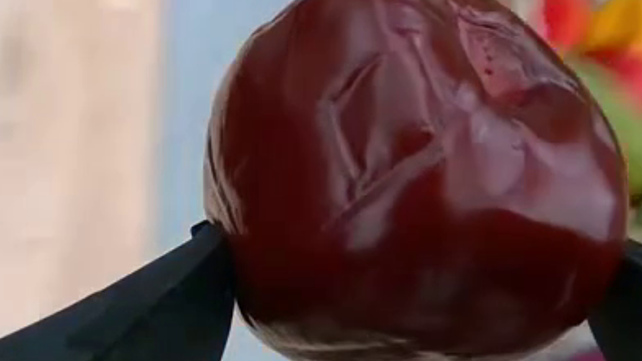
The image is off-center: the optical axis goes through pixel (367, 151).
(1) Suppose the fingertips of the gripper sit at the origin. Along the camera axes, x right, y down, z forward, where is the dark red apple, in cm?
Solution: (-0.3, -1.5, -3.2)
